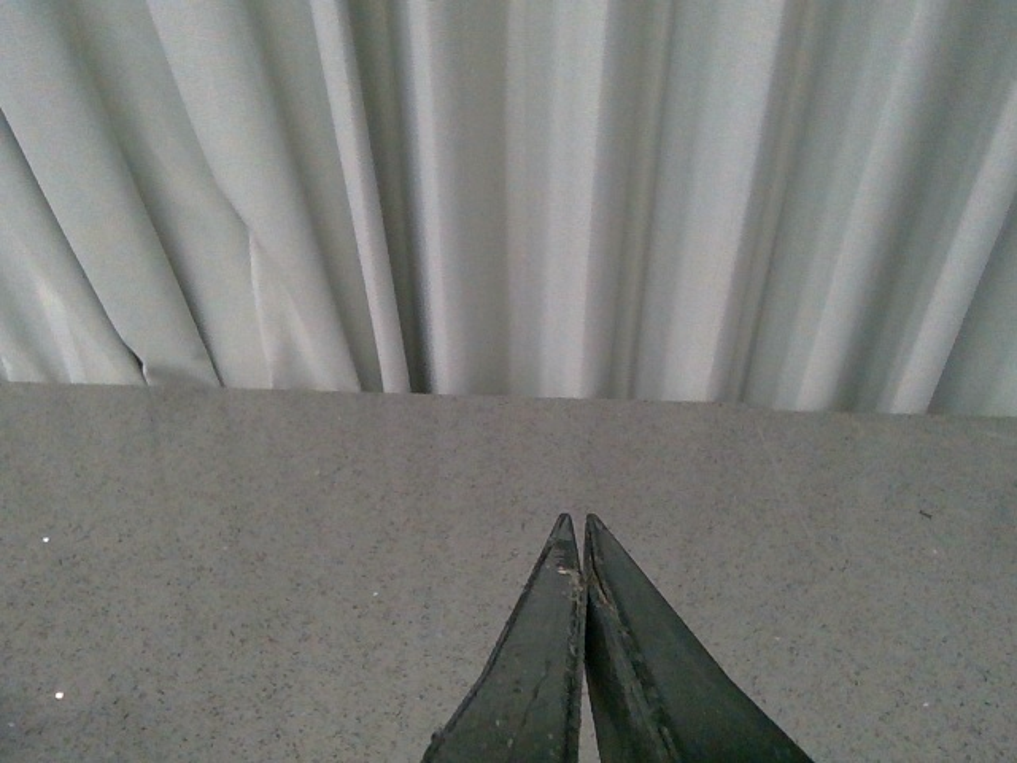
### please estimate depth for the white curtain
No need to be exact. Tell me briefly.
Roughly 61 cm.

